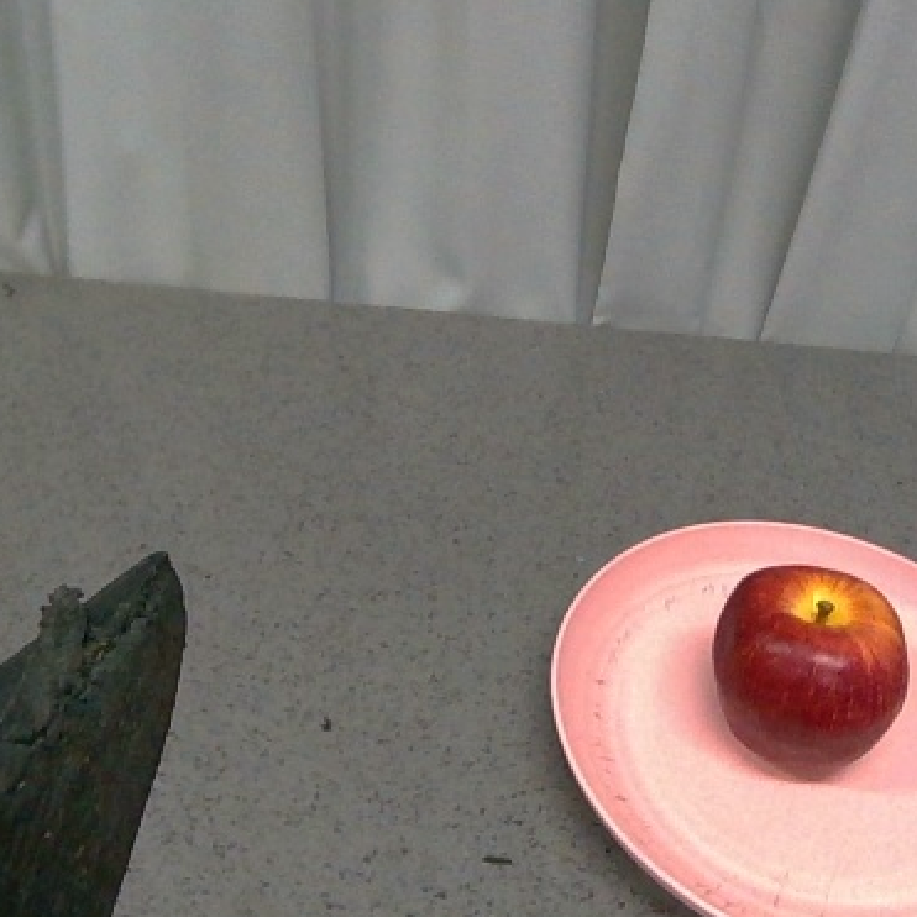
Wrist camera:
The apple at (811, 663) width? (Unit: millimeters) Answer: About 74 millimeters.
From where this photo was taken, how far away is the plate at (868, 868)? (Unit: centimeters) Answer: About 37.7 centimeters.
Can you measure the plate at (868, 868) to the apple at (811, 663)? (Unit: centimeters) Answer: Approximately 8.2 centimeters.
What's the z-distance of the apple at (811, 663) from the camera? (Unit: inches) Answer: The depth is 14.9 inches.
